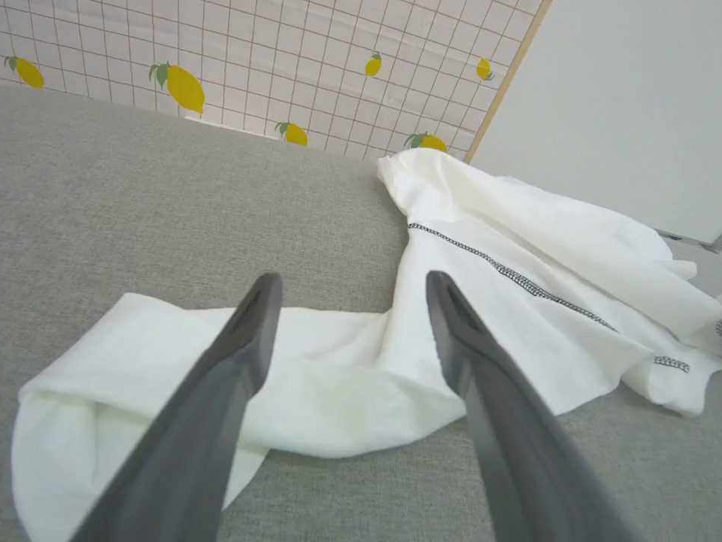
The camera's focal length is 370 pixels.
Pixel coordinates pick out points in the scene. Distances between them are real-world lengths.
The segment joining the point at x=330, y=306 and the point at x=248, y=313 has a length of 122 mm.
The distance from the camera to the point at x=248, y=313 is 90 mm.
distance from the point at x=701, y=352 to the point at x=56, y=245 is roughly 438 mm
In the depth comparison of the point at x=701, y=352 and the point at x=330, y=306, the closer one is the point at x=330, y=306.
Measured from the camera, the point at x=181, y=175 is 265 mm away.
